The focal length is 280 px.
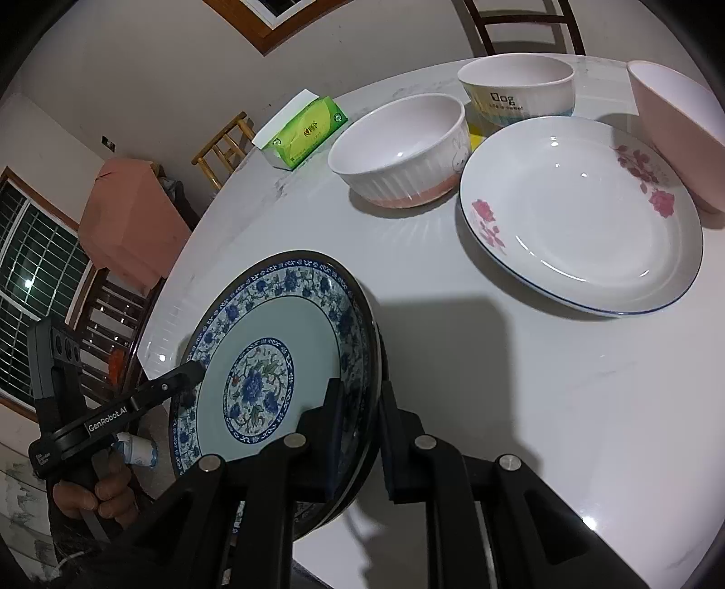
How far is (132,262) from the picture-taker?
1553 millimetres

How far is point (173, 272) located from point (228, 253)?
11.16 inches

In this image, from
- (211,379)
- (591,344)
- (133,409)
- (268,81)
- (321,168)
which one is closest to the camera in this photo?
(591,344)

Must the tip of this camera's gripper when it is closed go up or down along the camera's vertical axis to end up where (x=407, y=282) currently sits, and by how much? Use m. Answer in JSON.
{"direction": "up", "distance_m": 0.057}

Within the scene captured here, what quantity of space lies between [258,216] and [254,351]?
10.12 inches

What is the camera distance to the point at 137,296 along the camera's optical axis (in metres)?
2.115

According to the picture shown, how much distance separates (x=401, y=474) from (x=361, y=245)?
0.184m

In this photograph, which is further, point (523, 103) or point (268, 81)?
point (268, 81)

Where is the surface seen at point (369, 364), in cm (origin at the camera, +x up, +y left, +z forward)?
(-2.2, -0.5, 11.8)

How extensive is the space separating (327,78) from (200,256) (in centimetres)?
98.3

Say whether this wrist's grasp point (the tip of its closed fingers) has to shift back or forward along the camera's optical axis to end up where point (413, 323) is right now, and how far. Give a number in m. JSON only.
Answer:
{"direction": "forward", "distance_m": 0.038}

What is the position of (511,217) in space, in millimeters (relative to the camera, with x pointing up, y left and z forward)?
(63, -100, 154)

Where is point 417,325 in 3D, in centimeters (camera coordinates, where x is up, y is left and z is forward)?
(-0.8, -3.6, 16.5)

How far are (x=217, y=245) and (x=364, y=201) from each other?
29.8cm

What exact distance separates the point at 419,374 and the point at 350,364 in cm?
4.2

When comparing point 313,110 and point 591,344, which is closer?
point 591,344

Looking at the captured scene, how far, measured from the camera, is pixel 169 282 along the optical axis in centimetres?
52.5

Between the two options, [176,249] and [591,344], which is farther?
[176,249]

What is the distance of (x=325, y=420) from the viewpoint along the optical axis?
90 mm

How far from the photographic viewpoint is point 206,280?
0.380 meters

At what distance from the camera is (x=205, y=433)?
7.01 inches

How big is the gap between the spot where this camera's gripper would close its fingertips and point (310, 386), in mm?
37

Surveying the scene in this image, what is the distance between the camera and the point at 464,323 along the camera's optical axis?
0.150m

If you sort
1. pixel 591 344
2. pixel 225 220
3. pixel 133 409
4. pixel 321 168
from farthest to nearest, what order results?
pixel 225 220 → pixel 321 168 → pixel 133 409 → pixel 591 344

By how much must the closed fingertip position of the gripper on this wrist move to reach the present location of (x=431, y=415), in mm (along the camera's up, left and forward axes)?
(-18, -38, 8)

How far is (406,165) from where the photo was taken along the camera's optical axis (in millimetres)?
148

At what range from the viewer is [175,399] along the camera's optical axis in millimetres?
193
